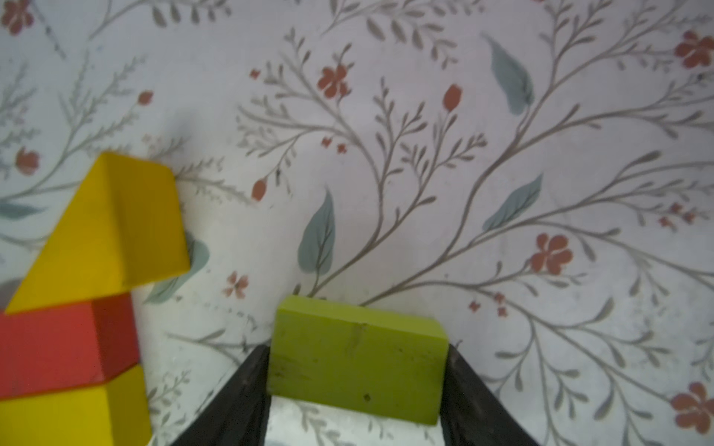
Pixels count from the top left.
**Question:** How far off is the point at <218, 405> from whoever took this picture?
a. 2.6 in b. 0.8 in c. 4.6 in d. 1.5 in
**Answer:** a. 2.6 in

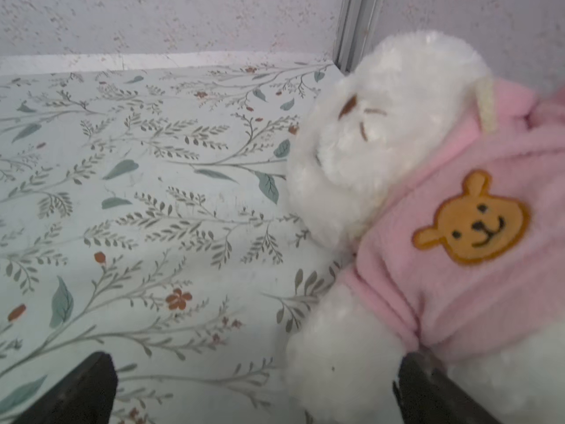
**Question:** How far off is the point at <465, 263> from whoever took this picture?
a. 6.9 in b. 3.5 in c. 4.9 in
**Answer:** c. 4.9 in

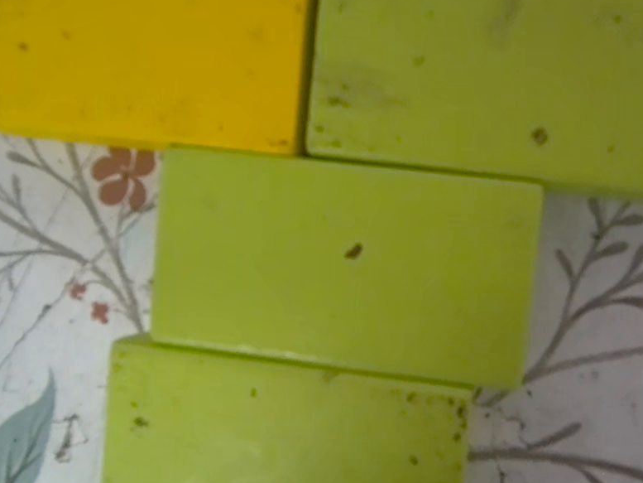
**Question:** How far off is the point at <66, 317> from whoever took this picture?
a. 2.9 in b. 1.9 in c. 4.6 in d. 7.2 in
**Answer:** c. 4.6 in

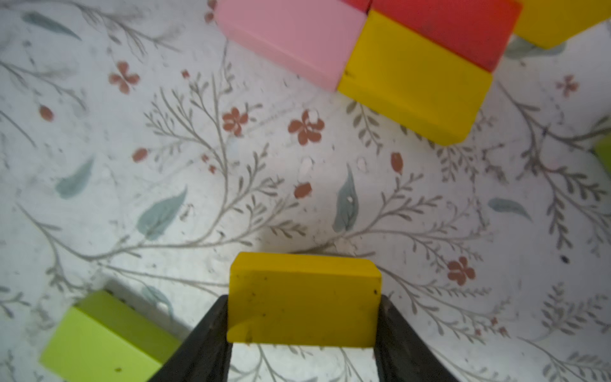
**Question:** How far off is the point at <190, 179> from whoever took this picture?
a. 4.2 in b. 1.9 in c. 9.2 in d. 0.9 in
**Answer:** a. 4.2 in

